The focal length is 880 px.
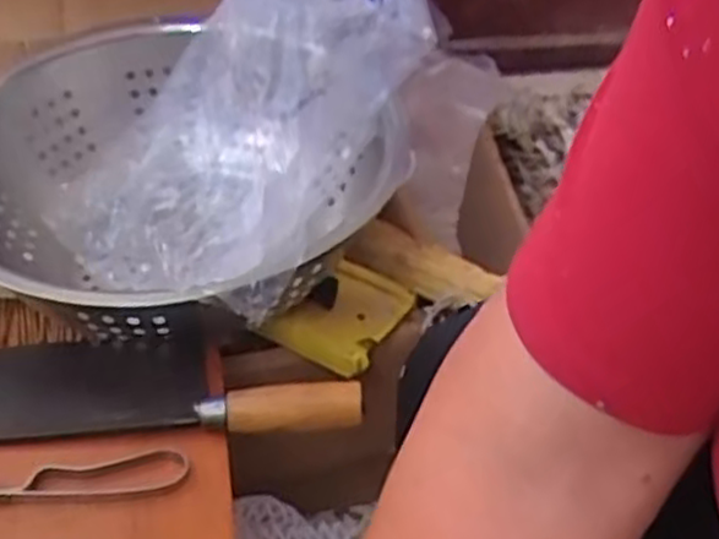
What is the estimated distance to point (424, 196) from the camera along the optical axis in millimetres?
1197

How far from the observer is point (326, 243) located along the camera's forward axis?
1.916ft

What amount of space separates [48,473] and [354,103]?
36.8 centimetres

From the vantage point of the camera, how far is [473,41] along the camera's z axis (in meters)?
1.53

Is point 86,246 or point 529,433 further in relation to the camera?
point 86,246

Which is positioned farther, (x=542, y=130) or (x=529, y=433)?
(x=542, y=130)

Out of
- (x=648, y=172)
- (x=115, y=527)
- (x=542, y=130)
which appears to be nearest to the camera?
(x=648, y=172)

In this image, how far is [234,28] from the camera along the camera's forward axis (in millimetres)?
803

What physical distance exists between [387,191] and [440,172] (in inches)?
22.56

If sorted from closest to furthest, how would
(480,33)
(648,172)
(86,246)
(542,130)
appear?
(648,172)
(86,246)
(542,130)
(480,33)

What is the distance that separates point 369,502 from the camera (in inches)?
34.20

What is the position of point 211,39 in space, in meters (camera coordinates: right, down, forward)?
(-0.136, -0.210, 0.806)

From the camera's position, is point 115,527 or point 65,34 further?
point 65,34

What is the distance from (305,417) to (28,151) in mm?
395

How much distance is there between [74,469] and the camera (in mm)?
518

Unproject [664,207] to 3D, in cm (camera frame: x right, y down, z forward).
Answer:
(8.4, -1.7, 24.6)

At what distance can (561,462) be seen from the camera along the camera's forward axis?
27.9 cm

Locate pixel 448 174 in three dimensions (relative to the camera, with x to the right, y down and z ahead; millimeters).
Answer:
(123, -131, 1222)

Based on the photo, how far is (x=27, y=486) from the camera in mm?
504

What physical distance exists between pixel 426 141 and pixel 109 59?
45.0cm

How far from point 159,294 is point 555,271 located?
32.3 centimetres

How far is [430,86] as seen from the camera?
3.521 ft

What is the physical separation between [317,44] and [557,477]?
489 mm
